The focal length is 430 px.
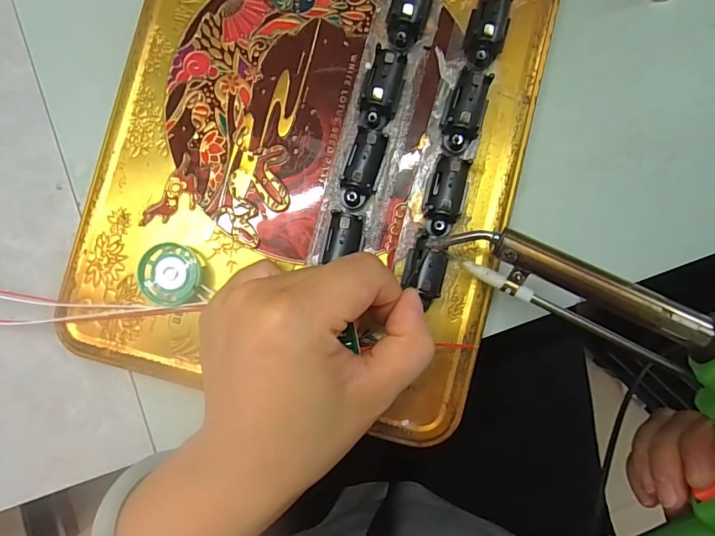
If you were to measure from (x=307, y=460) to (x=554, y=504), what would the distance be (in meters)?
0.32

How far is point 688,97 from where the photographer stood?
21.3 cm

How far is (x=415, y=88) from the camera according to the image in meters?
0.20

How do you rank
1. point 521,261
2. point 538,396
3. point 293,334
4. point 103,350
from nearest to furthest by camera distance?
1. point 293,334
2. point 521,261
3. point 103,350
4. point 538,396

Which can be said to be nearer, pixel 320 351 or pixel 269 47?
pixel 320 351

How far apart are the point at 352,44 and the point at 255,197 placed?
85 millimetres

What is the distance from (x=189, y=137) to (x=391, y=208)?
10.0 centimetres

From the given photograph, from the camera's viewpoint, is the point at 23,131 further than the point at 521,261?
Yes

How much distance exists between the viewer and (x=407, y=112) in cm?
20.0

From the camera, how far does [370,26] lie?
0.664 feet

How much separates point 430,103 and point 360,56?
39 millimetres

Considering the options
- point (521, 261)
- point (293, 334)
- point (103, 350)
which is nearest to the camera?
point (293, 334)

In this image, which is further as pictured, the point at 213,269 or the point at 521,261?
the point at 213,269

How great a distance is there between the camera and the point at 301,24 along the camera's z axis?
0.20 metres

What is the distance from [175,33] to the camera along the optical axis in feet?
0.67

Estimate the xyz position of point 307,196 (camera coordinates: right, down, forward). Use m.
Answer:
(-0.023, -0.033, 0.200)

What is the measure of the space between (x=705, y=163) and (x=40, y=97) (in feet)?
1.10

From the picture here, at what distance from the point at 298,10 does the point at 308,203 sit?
0.09m

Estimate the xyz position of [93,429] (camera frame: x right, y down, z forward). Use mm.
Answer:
(-128, 78, 210)

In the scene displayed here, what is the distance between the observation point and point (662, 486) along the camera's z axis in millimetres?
190

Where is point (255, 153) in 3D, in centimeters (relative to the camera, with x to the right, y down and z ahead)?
(-4.7, -5.3, 20.1)

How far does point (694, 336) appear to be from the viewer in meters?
0.15

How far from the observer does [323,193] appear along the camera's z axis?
20.0 centimetres
